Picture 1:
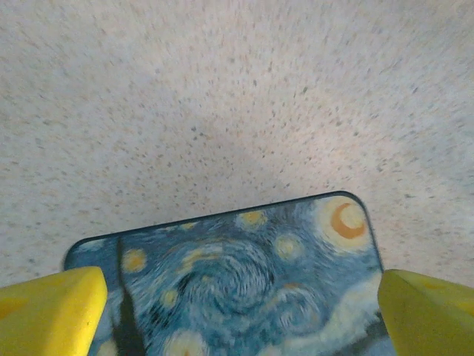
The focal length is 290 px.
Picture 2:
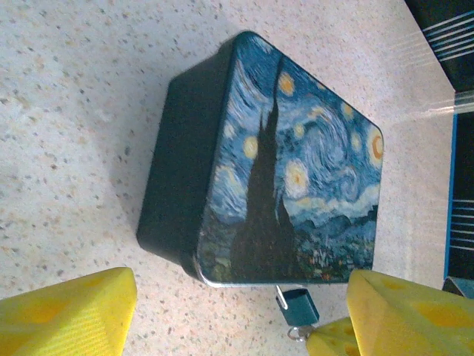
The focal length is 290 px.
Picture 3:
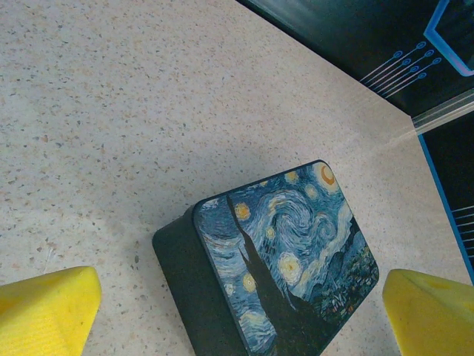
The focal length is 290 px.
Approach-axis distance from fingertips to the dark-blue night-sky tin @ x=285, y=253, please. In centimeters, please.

9.7 centimetres

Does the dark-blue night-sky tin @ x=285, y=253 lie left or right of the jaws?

right

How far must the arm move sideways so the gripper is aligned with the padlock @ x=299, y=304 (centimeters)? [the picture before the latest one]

right: 4.2 centimetres

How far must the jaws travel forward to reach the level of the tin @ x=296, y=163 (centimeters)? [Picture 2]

8.8 centimetres

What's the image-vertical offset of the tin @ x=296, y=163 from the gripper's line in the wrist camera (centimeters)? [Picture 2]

up: 0.3 centimetres

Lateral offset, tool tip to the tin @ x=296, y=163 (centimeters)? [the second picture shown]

right: 3.2 centimetres

